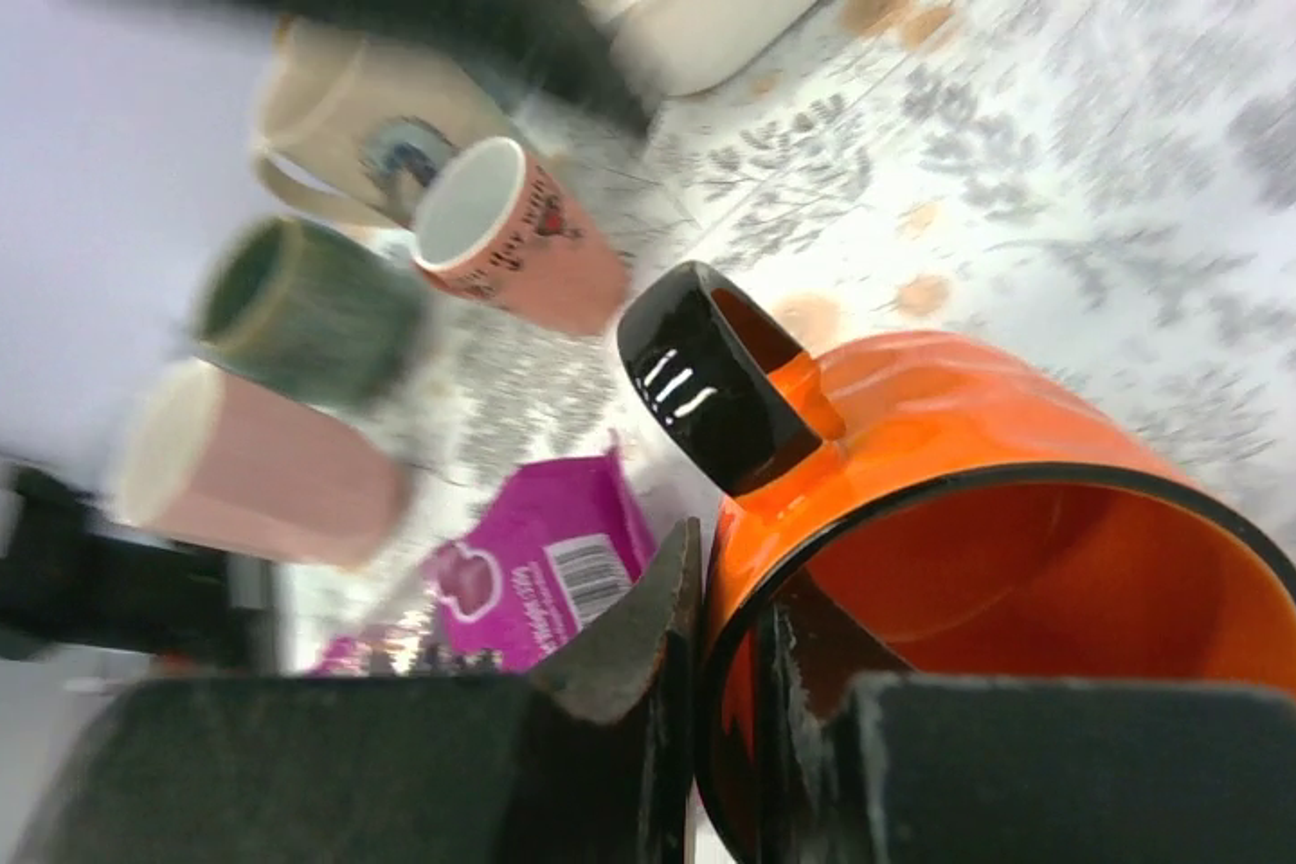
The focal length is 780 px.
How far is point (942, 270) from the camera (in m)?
0.307
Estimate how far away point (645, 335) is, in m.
0.104
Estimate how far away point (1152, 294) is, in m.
0.260
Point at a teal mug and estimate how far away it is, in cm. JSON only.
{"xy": [308, 314], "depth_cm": 43.4}
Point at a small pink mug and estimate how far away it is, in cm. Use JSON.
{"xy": [510, 247], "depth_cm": 32.7}
